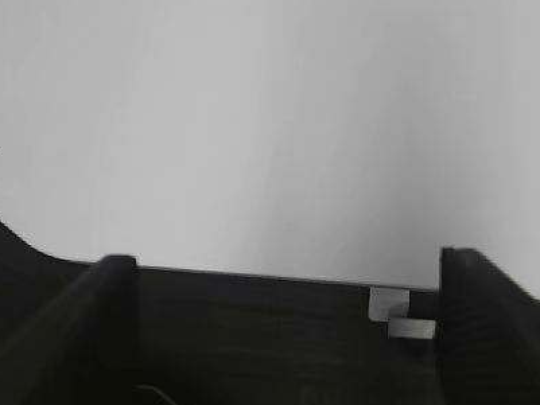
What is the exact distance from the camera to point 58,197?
354 millimetres

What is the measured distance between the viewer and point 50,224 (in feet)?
1.154

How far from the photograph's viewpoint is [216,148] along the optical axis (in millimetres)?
358

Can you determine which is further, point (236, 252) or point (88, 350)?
point (236, 252)

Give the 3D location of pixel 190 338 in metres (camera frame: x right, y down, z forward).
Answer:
(-0.153, 0.262, 1.307)

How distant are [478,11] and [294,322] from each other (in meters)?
1.000

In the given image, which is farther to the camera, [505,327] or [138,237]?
[138,237]

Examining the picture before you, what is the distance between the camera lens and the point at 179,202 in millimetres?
353

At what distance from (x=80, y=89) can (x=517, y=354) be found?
323 millimetres

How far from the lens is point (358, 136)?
35.8cm

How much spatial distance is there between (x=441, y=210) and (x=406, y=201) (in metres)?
0.019

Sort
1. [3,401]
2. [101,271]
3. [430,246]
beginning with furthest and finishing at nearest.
[430,246] → [101,271] → [3,401]

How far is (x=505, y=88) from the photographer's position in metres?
0.362

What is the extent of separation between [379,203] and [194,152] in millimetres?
103

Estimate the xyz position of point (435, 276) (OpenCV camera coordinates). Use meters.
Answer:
(0.086, 0.038, 0.343)

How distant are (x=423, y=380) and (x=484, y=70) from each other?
103.3cm

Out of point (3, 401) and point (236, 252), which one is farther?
point (236, 252)

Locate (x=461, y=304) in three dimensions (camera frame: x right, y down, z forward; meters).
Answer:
(0.031, 0.016, 0.106)

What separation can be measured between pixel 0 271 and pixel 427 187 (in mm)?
1223

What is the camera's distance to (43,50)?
1.215ft

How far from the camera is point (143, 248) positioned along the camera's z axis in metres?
0.349

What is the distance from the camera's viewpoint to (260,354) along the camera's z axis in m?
1.299

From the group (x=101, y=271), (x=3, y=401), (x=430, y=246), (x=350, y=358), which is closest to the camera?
(x=3, y=401)
